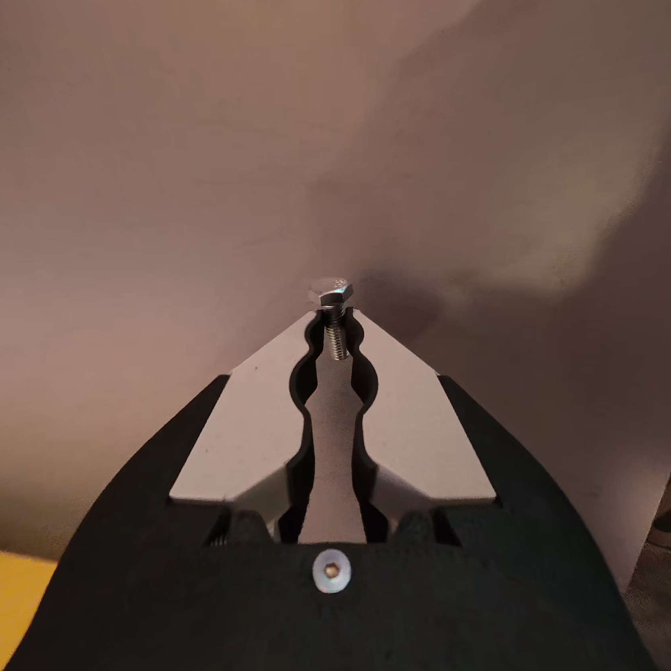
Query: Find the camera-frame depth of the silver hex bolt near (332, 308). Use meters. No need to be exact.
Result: Somewhere near 0.14 m.
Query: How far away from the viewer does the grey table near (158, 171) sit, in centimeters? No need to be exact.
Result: I'd say 18 cm.
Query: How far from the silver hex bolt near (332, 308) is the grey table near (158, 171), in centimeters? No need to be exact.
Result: Looks like 13 cm.
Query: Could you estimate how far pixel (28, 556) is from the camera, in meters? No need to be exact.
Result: Its depth is about 0.20 m.
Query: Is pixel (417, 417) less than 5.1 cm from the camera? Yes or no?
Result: no
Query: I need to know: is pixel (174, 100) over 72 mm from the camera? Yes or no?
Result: yes
